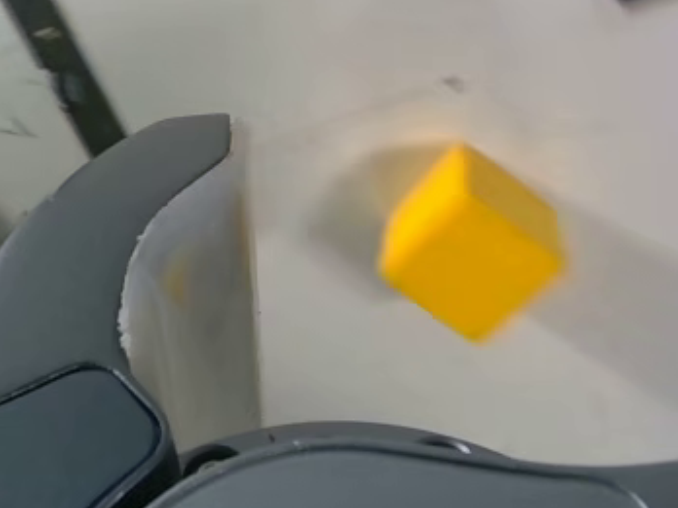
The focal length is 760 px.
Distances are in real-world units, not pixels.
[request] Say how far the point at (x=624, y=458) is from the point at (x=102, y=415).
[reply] 28.9 cm
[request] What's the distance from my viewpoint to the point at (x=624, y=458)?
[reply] 31.8 cm
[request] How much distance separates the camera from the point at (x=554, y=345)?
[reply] 29.7 cm
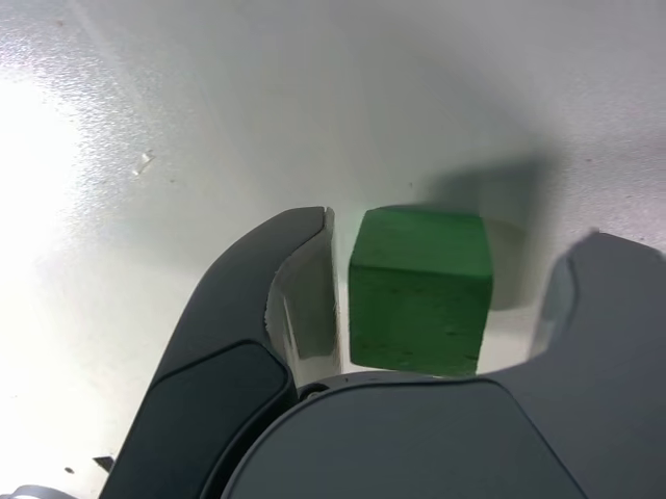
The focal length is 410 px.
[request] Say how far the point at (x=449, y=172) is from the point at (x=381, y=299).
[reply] 5.1 cm
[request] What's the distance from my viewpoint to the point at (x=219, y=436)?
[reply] 6.0 cm
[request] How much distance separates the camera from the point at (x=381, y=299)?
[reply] 11.1 cm
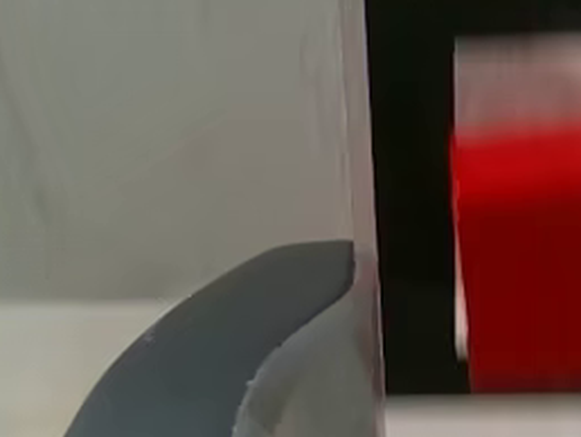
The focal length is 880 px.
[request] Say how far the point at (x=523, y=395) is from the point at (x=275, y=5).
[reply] 10.9 cm
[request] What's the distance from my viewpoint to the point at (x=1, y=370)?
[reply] 23.1 cm
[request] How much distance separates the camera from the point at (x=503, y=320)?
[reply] 16.5 cm
